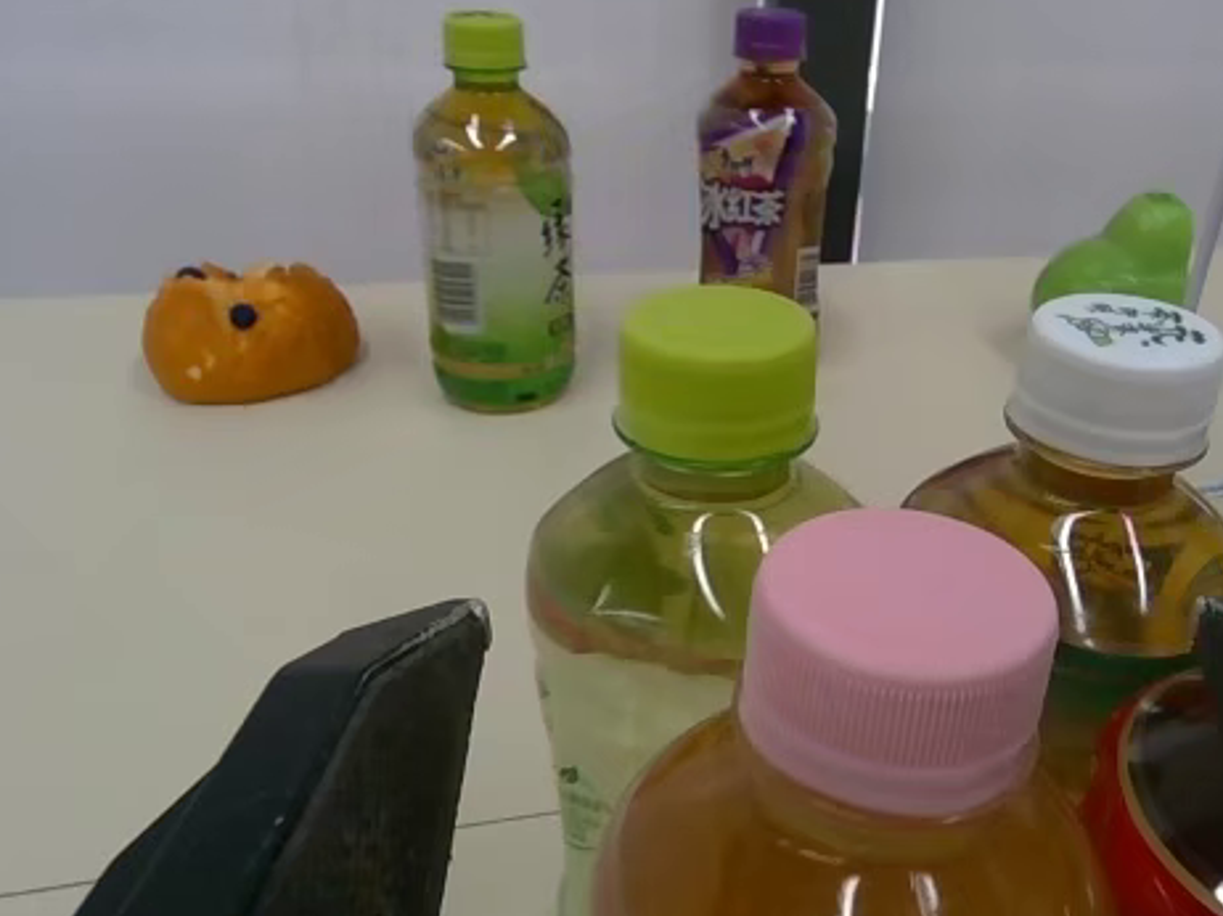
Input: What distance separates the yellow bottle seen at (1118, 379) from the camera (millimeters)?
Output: 147 mm
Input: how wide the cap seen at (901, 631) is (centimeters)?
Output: 2.7 cm
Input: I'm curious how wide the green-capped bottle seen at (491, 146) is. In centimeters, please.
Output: 5.9 cm
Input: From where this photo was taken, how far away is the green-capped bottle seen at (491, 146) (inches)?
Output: 15.7 in
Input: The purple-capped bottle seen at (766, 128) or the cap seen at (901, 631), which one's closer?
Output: the cap
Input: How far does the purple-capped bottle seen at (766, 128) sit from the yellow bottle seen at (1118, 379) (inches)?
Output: 13.0 in
